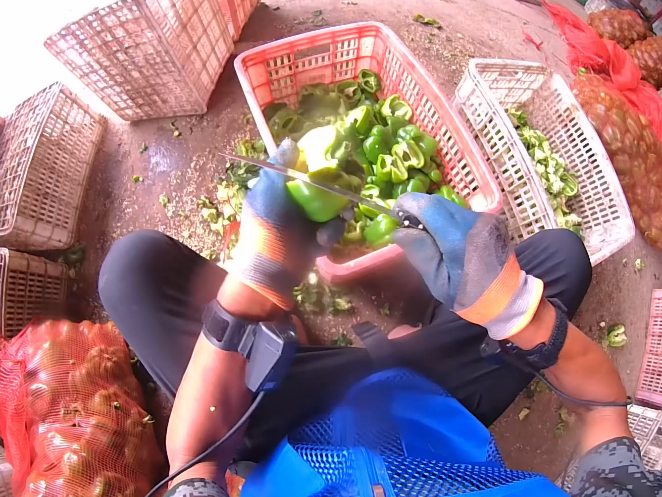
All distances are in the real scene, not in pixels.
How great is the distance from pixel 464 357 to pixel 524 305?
0.584 ft

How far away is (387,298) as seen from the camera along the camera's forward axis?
0.73 m

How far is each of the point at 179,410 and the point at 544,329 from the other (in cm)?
37.2

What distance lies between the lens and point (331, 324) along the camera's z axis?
2.332 feet

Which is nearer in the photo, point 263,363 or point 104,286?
point 263,363

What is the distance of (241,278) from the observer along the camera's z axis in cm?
23.6

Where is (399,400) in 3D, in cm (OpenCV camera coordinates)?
(9.0, 19.4, 35.1)

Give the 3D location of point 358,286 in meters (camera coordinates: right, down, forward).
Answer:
(0.067, 0.091, 0.731)

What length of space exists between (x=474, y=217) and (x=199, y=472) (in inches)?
13.73

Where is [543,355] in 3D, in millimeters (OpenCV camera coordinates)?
(207, 95, 228)

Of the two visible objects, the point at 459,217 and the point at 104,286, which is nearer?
the point at 459,217

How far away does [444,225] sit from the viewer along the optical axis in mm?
226

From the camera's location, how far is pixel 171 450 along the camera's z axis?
0.25 metres

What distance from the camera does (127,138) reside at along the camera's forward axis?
2.604 feet

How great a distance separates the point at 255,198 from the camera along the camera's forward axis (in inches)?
9.48

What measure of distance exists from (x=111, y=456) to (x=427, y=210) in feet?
2.17

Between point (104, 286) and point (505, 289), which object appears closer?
point (505, 289)

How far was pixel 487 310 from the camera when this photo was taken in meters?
0.23

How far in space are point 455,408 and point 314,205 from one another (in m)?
0.33

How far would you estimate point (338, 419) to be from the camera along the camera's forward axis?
1.118 ft

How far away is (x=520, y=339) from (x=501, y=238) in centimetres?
9.9
